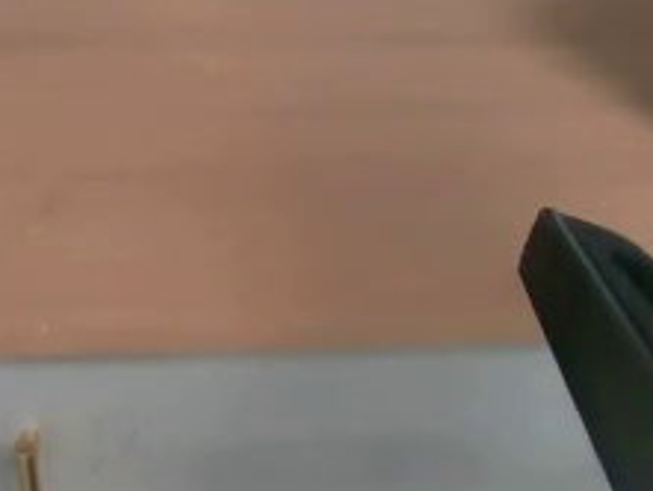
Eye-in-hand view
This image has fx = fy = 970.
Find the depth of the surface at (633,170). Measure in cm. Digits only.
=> 55.9
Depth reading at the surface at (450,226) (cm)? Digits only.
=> 50.0
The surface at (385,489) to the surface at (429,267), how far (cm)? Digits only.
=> 15.0
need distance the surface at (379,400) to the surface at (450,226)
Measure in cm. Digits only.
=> 9.3
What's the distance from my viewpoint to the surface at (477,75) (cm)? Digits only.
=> 61.9
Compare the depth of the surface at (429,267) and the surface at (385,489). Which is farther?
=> surface at (385,489)
